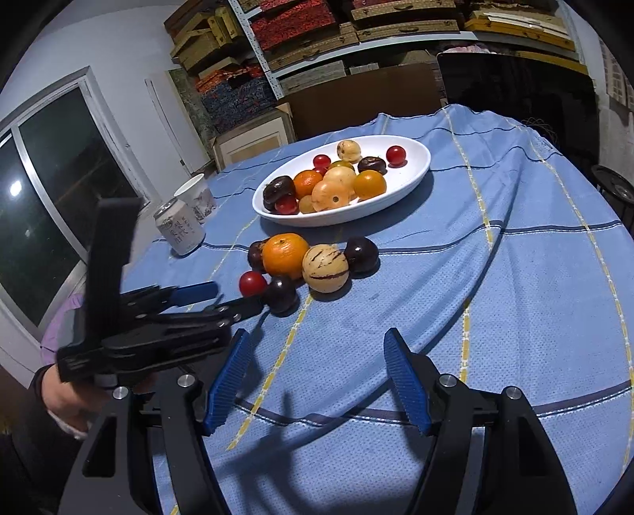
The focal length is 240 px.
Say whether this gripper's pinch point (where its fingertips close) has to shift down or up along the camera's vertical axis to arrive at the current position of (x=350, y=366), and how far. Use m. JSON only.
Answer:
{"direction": "down", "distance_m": 0.029}

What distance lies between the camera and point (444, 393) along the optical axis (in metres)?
0.067

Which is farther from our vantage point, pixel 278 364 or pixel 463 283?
pixel 278 364

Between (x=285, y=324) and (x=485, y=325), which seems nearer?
(x=485, y=325)

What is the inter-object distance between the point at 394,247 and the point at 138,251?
1.468 meters

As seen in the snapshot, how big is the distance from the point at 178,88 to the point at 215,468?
1935 millimetres

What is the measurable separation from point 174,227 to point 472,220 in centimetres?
40.4

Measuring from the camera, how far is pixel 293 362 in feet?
0.571

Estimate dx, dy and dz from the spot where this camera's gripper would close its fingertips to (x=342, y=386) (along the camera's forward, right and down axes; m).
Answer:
(0.016, 0.014, 0.039)

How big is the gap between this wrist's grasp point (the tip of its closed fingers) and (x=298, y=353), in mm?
58

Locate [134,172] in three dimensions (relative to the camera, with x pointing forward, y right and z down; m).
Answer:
(1.080, -1.126, -0.598)

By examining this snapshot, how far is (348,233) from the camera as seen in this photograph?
25.8 cm

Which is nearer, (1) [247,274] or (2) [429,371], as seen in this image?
(2) [429,371]

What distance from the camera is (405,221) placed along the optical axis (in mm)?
240

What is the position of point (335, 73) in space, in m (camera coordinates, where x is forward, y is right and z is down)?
(1.006, 0.088, -1.073)

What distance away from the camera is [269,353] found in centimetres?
18.6

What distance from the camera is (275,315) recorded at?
0.695 feet

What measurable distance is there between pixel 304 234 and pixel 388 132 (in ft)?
1.154

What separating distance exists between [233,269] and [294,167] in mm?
220

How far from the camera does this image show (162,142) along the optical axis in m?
1.156

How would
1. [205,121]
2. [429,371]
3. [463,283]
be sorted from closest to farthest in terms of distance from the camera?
[429,371] → [463,283] → [205,121]

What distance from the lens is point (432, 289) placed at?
166mm

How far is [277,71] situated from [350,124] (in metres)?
0.547

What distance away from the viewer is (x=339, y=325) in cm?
18.4

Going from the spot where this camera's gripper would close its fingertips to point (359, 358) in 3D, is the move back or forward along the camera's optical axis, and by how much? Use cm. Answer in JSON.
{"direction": "forward", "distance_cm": 2.8}

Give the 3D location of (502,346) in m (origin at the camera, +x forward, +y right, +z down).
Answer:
(0.121, 0.120, 0.050)

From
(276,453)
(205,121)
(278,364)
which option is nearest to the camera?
(276,453)
